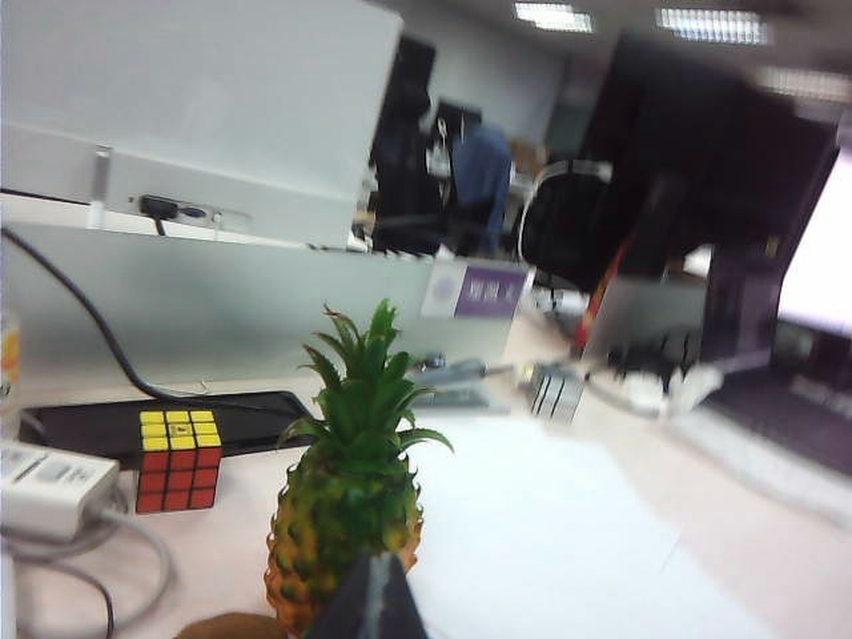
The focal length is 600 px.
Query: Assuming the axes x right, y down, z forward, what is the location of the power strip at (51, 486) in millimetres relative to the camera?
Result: [-262, 112, 412]
